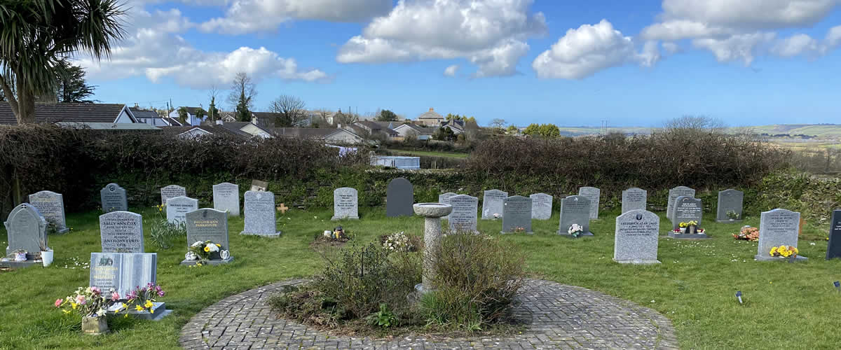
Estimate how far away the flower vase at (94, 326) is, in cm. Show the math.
Edge pixels: (81, 325), (108, 325)
Real span ≈ 28.2 cm
Span in pixels = 108 − 81 = 27 px
Focal length ≈ 490 px
Depth = focal length × real span ÷ span in pixels = 490 × 28.2 ÷ 27 = 511.8 cm
